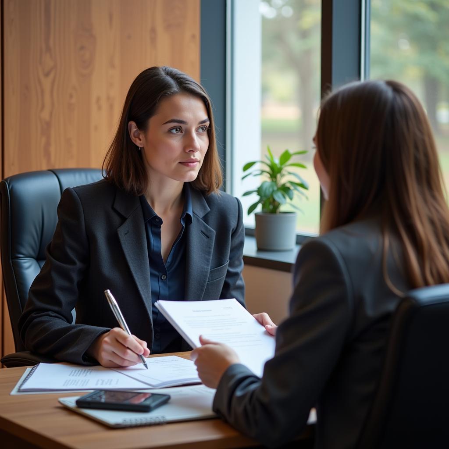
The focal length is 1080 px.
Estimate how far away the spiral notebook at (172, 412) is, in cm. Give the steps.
Opposite edges: (66, 408), (214, 394)
Actual size parallel to the image plane ≈ 24.6 cm
Apparent size = √((214 - 66)² + (408 - 394)²) = 149 px
Distance = focal length · actual size / apparent size = 1080 · 24.6 / 149 = 178.3 cm
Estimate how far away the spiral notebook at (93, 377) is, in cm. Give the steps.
Opposite edges: (19, 389), (151, 386)
Actual size parallel to the image plane ≈ 23.7 cm
Apparent size = √((151 - 19)² + (389 - 386)²) = 132 px
Distance = focal length · actual size / apparent size = 1080 · 23.7 / 132 = 193.9 cm
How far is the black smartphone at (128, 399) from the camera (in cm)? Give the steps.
Opposite edges: (77, 398), (166, 403)
Actual size parallel to the image plane ≈ 14.8 cm
Apparent size = √((166 - 77)² + (403 - 398)²) = 89 px
Distance = focal length · actual size / apparent size = 1080 · 14.8 / 89 = 179.6 cm
